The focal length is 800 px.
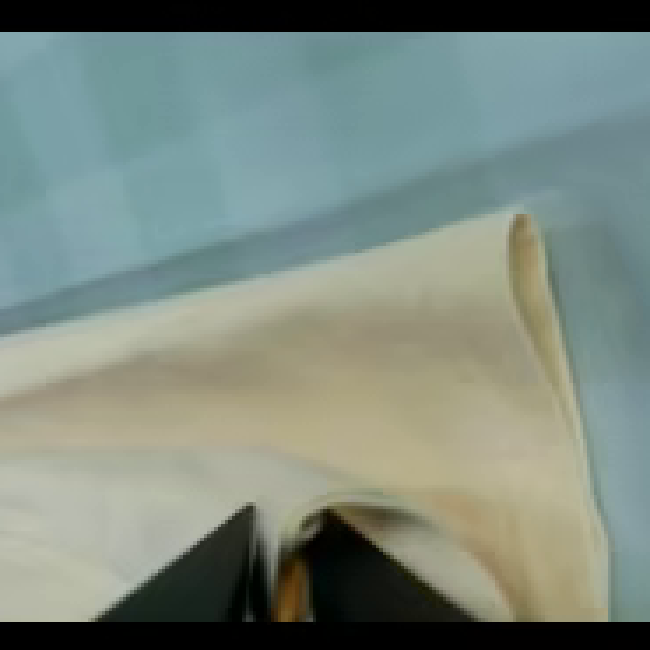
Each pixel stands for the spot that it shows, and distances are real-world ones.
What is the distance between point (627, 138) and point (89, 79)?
6.50 inches

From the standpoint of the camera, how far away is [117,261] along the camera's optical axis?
27.4 centimetres

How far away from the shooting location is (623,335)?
0.558 feet

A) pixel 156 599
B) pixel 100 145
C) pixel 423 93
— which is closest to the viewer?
pixel 156 599

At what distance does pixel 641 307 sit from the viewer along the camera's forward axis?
17.4cm

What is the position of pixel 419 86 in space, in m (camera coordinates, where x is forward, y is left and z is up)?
(0.189, -0.021, 0.054)

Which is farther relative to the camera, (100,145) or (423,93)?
(100,145)

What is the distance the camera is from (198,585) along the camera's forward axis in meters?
0.14

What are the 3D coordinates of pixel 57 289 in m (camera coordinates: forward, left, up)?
(0.299, 0.100, 0.013)

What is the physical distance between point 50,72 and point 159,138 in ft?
0.17

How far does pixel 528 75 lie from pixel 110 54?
0.432 ft

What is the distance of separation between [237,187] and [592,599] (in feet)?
0.46

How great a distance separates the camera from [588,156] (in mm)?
171

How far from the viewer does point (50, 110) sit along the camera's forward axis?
10.62 inches

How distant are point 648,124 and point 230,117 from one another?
110 mm

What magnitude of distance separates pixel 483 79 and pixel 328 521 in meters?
0.10

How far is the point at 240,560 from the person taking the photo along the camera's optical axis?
0.16 meters

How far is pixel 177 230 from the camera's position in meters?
0.25

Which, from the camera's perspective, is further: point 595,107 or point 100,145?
point 100,145

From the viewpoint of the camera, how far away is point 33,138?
0.28m

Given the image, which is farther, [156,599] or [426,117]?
[426,117]

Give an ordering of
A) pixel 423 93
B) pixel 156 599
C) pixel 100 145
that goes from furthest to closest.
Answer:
pixel 100 145 > pixel 423 93 > pixel 156 599

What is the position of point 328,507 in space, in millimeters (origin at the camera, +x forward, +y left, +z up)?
(183, -1, -42)
